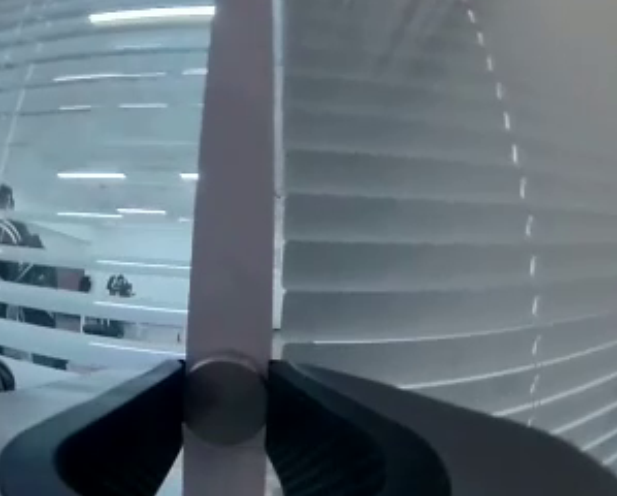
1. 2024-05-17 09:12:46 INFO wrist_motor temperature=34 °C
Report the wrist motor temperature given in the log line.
The wrist motor temperature is 34 °C.
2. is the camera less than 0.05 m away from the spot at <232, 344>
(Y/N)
N.
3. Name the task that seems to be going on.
Possibly adjusting window blinds
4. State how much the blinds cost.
Can't tell from the photo
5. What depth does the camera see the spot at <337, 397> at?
0.077 m.
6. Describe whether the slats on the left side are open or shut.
The slats on the left are open, with a room visible through them.
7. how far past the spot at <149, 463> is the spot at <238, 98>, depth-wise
0.033 m.
